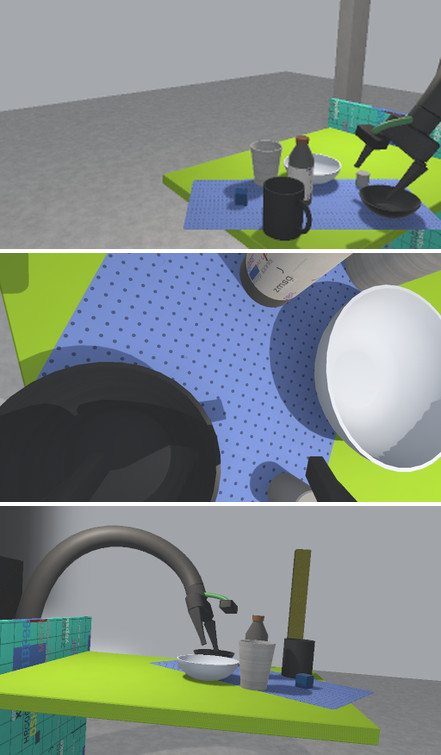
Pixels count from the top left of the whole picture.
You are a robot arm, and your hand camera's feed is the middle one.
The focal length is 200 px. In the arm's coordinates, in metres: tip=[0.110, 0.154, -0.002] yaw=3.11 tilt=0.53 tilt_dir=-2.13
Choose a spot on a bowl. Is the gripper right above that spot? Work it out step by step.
Bowl: at (115, 422)
Going straight down, the gripper lands at: (197, 449)
Offset right in the picture ≈ -0.056 m
Offset up in the picture ≈ 0.017 m
Picture right, in the arm's axes = (cos(yaw), sin(yaw)) = (cos(3.11), sin(3.11)) = (-1.000, 0.032)
Picture up, in the arm's axes = (-sin(yaw), cos(yaw)) = (-0.032, -1.000)
Move = offset right × picture right + offset up × picture up = -0.056 × (-1.000, 0.032) + 0.017 × (-0.032, -1.000) = (0.055, -0.019) m
New position = tip + move = (0.110, 0.154) + (0.055, -0.019) = (0.165, 0.135) m
Length of the move = √(0.055² + (-0.019)²) = 0.058 m
Lined up (within 0.02 m)? 0.058 ≥ 0.02, so no
